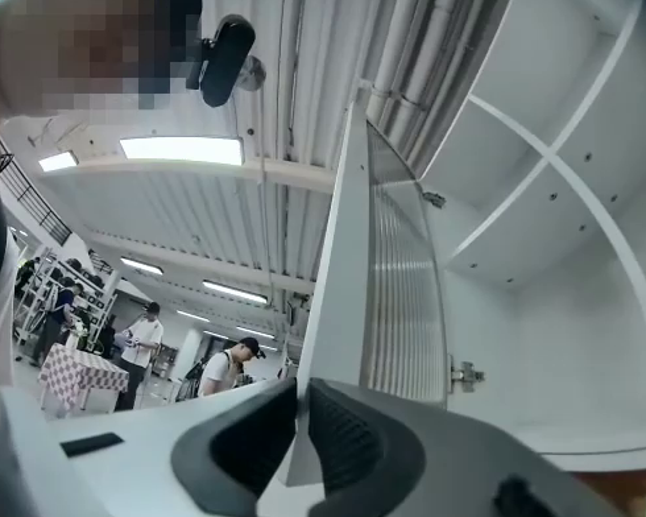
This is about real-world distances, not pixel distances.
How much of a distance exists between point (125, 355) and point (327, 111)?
3.76m

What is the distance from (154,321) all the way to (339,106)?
3339mm

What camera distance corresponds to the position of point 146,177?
6.264 ft

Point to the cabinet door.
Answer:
(393, 274)

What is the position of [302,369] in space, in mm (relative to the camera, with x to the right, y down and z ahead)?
(-12, 68, 110)

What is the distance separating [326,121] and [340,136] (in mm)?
159

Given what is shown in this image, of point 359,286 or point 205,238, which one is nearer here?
point 359,286

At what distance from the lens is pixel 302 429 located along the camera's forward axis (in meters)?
0.09

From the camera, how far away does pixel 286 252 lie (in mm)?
2851

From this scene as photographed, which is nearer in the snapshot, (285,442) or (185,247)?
(285,442)

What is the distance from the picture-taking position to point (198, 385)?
1281 millimetres

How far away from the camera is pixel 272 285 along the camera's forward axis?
3.27m

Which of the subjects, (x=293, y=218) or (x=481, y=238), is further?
(x=293, y=218)

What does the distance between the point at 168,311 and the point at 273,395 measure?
5.18 meters

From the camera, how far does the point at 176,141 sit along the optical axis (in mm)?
1156

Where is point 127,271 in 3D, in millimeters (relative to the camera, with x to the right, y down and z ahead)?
(-4574, 180, 3403)

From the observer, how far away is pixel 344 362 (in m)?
0.12

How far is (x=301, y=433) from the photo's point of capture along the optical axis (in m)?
0.09
